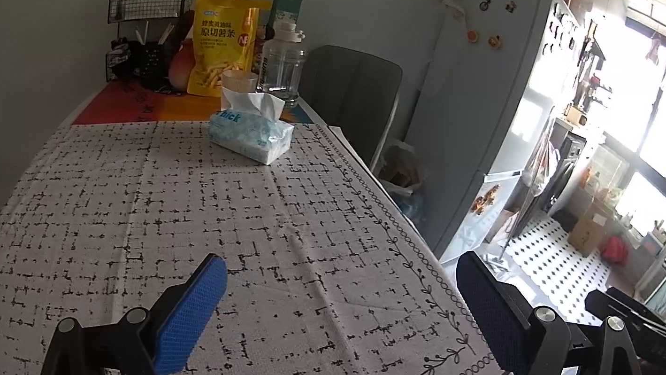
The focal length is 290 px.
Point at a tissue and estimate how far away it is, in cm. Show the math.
Position in the image: (247, 127)
Edges: (241, 153), (265, 93)
Span in pixels = sqrt((265 - 241)^2 + (153 - 93)^2) = 65 px
Real span: about 11.7 cm
Distance from the camera = focal length * real span / span in pixels = 290 * 11.7 / 65 = 52.2 cm
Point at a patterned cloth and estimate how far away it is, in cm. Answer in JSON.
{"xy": [339, 354], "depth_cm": 24.5}
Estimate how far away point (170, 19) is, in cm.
69.9
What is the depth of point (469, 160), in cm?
120.5
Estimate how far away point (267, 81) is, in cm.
73.2
